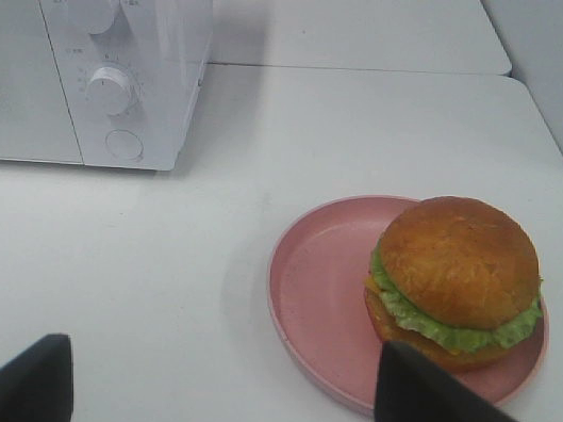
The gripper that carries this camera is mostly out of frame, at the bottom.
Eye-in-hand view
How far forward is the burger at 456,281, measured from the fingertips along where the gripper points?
I'd say 18.6 cm.
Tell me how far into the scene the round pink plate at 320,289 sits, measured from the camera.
The camera is 42.7 cm from the round pink plate at 320,289.
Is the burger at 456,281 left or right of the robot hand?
Going by the photo, right.
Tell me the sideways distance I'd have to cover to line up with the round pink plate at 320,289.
Close to 7.4 cm to the right.
